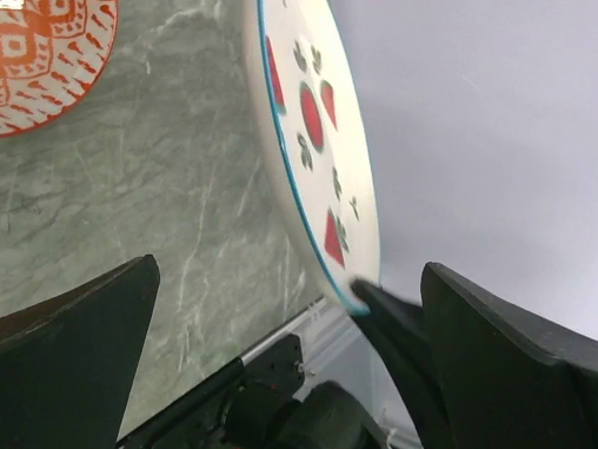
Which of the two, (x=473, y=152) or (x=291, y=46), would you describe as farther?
(x=473, y=152)

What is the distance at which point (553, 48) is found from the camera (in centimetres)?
44.4

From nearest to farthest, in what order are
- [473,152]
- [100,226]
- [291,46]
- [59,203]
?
[291,46]
[59,203]
[100,226]
[473,152]

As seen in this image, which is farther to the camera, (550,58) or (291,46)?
(550,58)

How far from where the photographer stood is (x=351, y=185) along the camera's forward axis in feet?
1.067

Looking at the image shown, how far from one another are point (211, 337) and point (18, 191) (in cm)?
21.4

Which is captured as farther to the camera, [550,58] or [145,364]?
[550,58]

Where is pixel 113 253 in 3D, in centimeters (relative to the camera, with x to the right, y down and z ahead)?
(-13.9, 2.2, 34.7)

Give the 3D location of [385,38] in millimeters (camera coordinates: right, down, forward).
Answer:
(104, -224, 547)

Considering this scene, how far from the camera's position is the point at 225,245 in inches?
17.16

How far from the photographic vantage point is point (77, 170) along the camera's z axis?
318 millimetres

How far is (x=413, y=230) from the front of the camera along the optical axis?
612 mm

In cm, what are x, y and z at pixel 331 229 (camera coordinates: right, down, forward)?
(1.8, 0.3, 26.0)

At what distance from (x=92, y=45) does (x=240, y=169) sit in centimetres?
23.5

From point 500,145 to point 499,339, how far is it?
18.55 inches

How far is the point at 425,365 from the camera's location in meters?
0.222

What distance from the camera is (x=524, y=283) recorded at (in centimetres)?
54.1

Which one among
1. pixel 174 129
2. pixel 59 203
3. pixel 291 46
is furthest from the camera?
pixel 174 129

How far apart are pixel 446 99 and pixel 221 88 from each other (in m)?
0.267

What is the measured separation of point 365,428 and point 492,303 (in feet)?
1.029

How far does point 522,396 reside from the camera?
0.256 ft

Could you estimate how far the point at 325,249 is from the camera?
0.242 meters

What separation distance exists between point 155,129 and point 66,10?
0.495 feet
